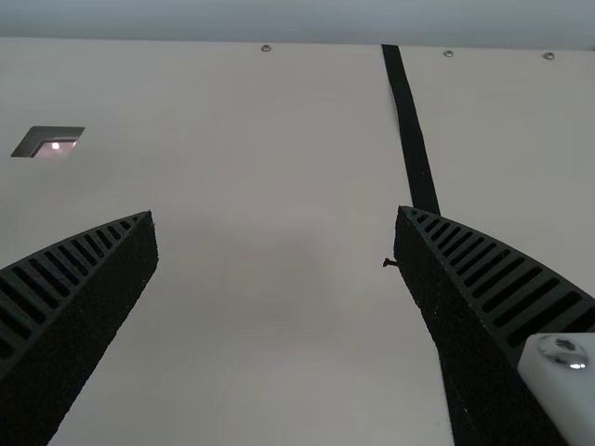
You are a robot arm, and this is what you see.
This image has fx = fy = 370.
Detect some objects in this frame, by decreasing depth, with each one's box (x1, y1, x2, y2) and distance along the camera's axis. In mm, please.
1. black strap: [382, 45, 440, 215]; 366 mm
2. metal screw: [537, 334, 588, 370]; 58 mm

